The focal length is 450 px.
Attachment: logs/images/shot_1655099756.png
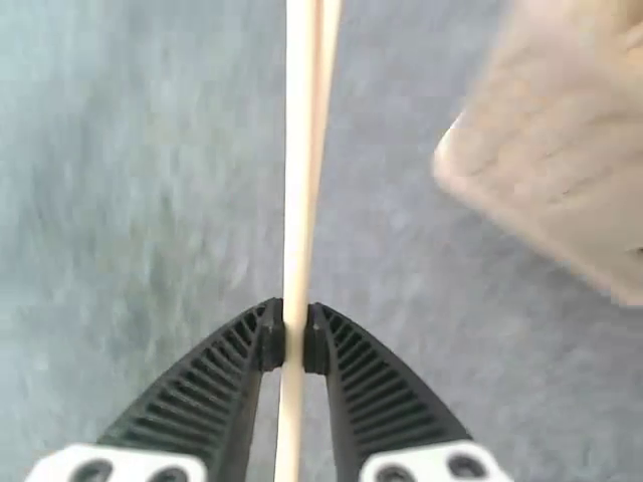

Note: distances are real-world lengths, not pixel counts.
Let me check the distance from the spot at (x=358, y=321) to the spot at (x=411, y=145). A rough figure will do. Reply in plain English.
Roughly 109 millimeters.

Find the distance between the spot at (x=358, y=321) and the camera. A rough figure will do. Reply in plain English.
It's about 261 millimeters away.

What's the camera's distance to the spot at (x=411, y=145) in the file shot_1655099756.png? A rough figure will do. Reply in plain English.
The spot at (x=411, y=145) in the file shot_1655099756.png sits about 269 millimeters away.

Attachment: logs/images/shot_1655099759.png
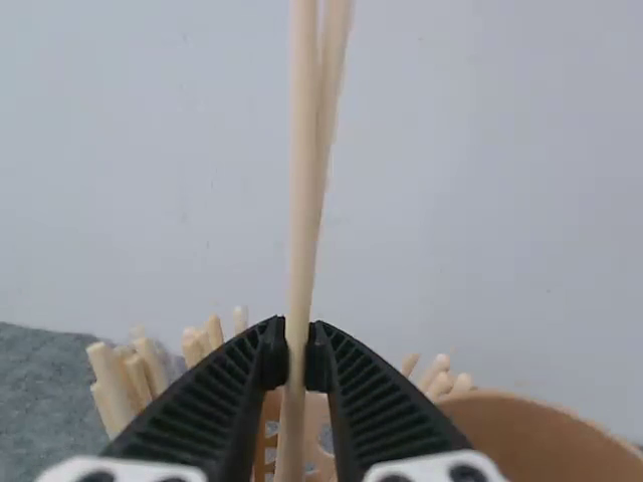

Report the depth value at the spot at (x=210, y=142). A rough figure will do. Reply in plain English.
Close to 353 millimeters.

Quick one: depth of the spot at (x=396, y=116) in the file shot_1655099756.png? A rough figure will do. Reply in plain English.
271 millimeters, roughly.

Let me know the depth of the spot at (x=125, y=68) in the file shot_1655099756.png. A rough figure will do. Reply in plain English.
Estimated at 291 millimeters.

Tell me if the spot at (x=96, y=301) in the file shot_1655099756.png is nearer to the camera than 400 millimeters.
Yes.

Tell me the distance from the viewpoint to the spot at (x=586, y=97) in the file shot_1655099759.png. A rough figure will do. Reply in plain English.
Somewhere near 298 millimeters.

